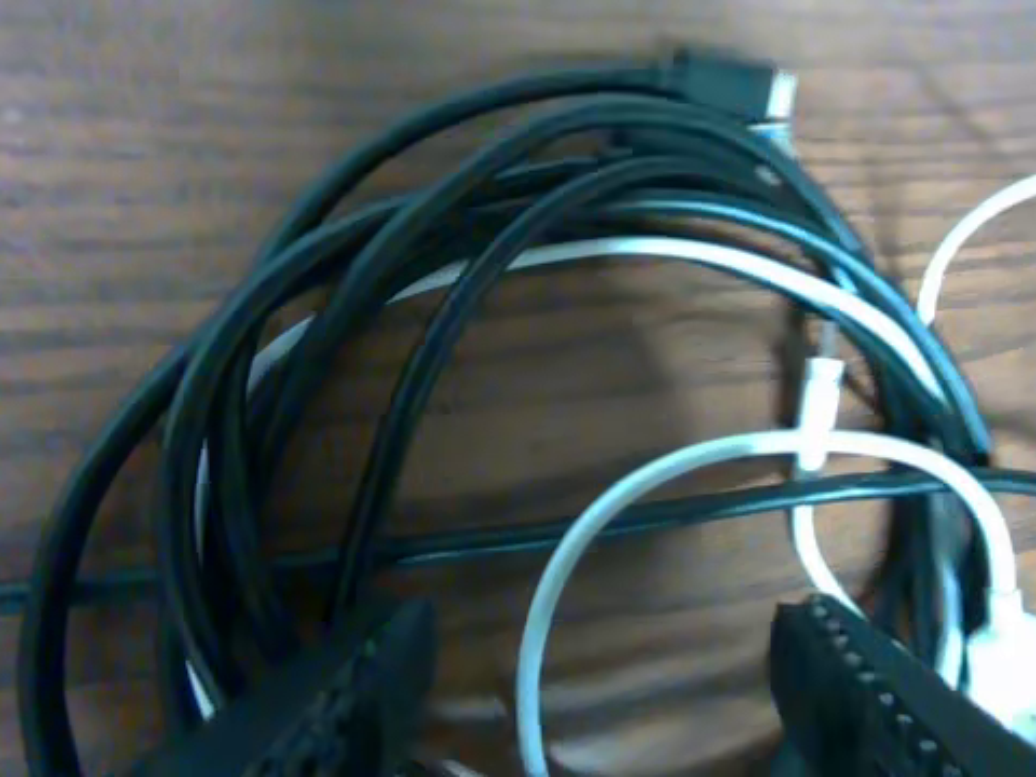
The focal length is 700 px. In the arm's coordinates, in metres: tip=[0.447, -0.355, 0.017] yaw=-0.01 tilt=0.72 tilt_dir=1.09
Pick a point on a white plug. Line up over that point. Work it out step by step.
White plug: pixel (1009, 646)
Where the gripper would land: (552, 617)
Error right in the picture: about 0.083 m
Error up in the picture: about -0.007 m
Picture right, in the arm's axes = (cos(yaw), sin(yaw)) = (cos(-0.01), sin(-0.01)) = (1.000, -0.010)
Picture up, in the arm's axes = (-sin(yaw), cos(yaw)) = (0.010, 1.000)
Move = error right * picture right + error up * picture up = 0.083 * (1.000, -0.010) + (-0.007) * (0.010, 1.000) = (0.083, -0.008) m
Goal = tip + move = (0.447, -0.355) + (0.083, -0.008) = (0.530, -0.363) m
Distance to move = sqrt(0.083^2 + (-0.008)^2) = 0.083 m
Lined up before moving (within 0.02 m)? 0.083 >= 0.02, so no
